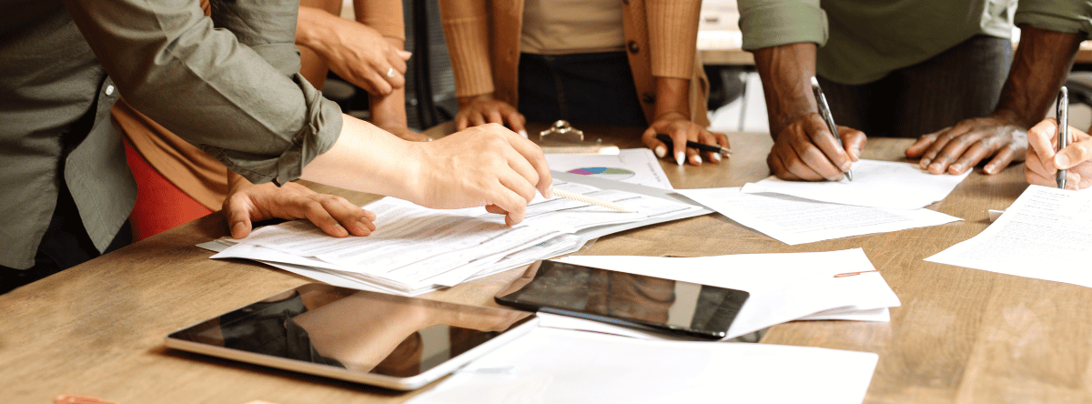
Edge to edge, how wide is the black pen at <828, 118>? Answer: Best guess: 1 centimetre.
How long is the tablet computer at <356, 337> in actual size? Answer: 22 centimetres end to end.
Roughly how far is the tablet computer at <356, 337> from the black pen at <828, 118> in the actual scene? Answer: About 64 centimetres, straight-line.
